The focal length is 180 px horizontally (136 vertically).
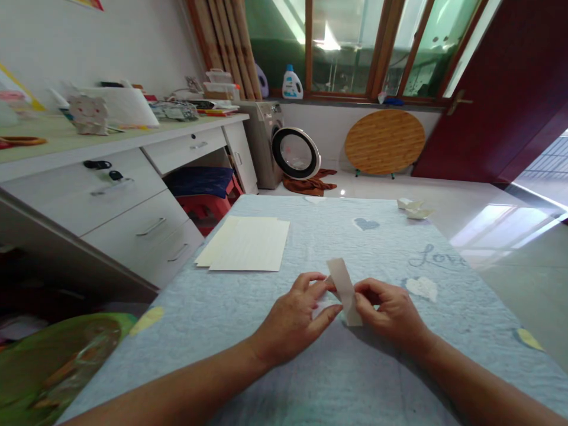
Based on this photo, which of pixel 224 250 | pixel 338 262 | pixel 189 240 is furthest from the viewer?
pixel 189 240

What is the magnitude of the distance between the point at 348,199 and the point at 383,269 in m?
0.330

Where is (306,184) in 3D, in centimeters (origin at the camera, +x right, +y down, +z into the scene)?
(22.2, -35.3, 171.6)

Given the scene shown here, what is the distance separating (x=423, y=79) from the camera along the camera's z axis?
151.2 centimetres

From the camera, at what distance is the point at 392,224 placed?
47.3cm

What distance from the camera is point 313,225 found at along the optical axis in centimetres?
49.5

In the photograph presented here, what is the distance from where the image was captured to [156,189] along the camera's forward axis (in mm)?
710

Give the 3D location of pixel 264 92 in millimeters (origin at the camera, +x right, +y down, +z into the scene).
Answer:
(-166, -1454, 1717)

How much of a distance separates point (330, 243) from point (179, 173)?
94.9 cm

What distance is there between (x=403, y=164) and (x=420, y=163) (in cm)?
24.4

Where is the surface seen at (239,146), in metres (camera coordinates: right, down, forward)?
(-0.255, -0.542, 1.192)

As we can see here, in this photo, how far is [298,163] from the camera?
1522 millimetres

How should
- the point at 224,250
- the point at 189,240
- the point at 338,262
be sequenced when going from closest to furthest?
the point at 338,262
the point at 224,250
the point at 189,240

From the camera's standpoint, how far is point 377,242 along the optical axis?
1.381 ft

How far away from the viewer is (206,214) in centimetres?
146.6

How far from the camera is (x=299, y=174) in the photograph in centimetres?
141.3

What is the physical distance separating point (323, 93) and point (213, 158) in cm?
160.9

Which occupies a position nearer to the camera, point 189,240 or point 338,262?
point 338,262

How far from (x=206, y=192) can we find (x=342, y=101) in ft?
5.412

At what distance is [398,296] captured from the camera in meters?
0.218

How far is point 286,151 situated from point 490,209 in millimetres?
3328

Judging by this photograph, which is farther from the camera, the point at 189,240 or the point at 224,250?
the point at 189,240
